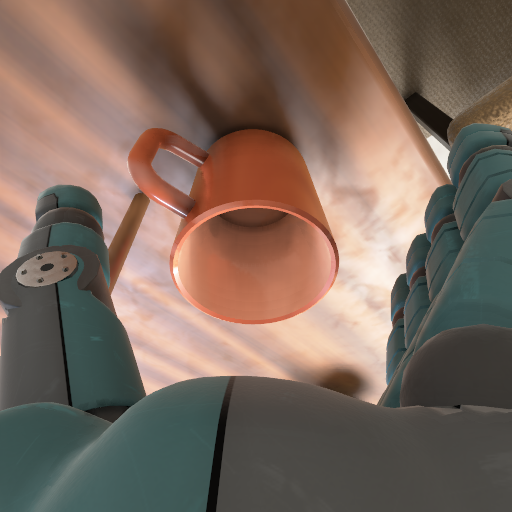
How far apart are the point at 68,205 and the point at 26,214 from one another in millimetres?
141

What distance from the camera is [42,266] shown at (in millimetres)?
110

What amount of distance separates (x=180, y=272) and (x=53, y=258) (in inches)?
2.66

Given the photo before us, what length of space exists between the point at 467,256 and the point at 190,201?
123 millimetres

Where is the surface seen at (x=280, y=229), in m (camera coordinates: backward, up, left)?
(-0.250, 0.020, -0.018)

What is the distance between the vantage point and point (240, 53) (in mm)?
189

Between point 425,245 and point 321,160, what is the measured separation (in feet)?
0.319

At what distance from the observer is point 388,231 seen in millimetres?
275

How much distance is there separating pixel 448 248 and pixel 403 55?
3.093 ft

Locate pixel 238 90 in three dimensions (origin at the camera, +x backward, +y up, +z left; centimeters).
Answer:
(-20.2, 10.0, 1.1)

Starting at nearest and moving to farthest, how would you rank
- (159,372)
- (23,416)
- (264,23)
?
1. (23,416)
2. (264,23)
3. (159,372)

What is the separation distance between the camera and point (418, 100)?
34.44 inches

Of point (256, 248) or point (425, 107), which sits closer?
point (256, 248)

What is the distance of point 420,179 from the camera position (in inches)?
9.60

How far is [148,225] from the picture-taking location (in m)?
0.266

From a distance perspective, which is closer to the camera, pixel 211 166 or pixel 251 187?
pixel 251 187

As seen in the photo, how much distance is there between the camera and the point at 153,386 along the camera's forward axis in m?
0.433

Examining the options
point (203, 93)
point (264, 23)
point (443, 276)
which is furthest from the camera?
point (203, 93)

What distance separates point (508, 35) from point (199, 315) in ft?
3.399

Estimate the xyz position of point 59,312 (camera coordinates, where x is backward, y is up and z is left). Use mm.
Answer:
(-96, -16, 57)

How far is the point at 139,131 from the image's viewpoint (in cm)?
21.7

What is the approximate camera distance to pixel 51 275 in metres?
0.107
